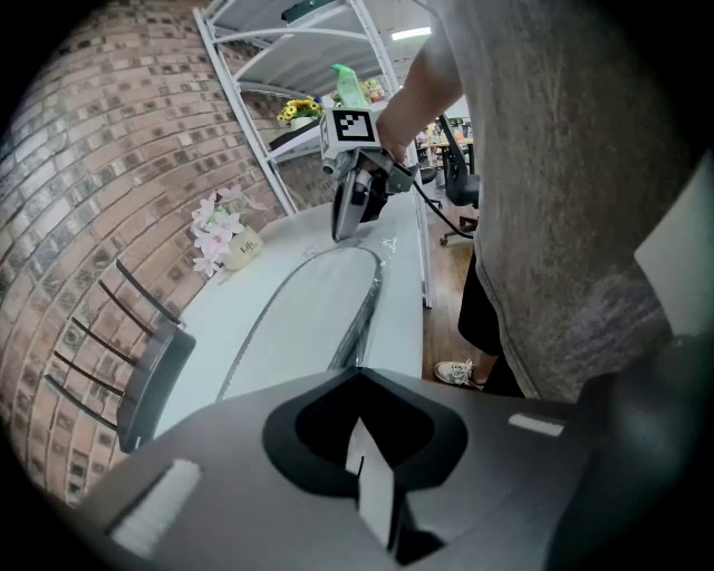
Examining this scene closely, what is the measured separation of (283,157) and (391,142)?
0.717 metres

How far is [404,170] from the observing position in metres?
0.244

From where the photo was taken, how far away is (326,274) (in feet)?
0.792

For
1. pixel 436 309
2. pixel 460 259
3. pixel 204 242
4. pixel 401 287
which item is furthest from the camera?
pixel 460 259

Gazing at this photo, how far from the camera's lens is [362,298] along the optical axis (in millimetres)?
186

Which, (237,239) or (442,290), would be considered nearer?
(237,239)

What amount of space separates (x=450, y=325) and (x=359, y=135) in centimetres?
96.9

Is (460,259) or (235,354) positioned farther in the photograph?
(460,259)

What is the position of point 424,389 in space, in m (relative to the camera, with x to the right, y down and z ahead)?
(0.033, 0.053, 0.072)

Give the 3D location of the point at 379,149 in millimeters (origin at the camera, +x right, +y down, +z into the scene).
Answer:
(31, -180, 191)

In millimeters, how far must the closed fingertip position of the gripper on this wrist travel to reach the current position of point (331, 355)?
52

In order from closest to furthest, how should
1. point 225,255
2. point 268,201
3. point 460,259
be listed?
point 225,255, point 268,201, point 460,259

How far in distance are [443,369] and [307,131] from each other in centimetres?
117.0

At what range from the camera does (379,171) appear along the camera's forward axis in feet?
0.730

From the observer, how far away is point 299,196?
867 millimetres

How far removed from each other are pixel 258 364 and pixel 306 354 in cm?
6.6

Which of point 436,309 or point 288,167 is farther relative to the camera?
point 436,309

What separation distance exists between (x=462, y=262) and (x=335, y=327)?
1.306 meters

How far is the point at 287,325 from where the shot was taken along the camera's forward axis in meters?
0.193

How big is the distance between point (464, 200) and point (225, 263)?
4.555ft

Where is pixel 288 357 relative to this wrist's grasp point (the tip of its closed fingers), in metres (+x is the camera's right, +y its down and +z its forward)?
(-0.079, 0.024, 0.049)

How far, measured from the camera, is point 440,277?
1.138 m

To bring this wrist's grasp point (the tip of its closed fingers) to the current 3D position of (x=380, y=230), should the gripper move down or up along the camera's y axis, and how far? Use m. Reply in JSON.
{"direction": "up", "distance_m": 0.146}

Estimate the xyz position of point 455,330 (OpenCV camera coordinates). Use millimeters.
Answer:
(545, 266, 834)

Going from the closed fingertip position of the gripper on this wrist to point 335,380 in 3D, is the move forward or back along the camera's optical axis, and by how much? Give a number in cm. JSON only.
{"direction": "back", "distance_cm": 2.5}

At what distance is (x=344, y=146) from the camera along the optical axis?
181 mm

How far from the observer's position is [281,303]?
227 mm
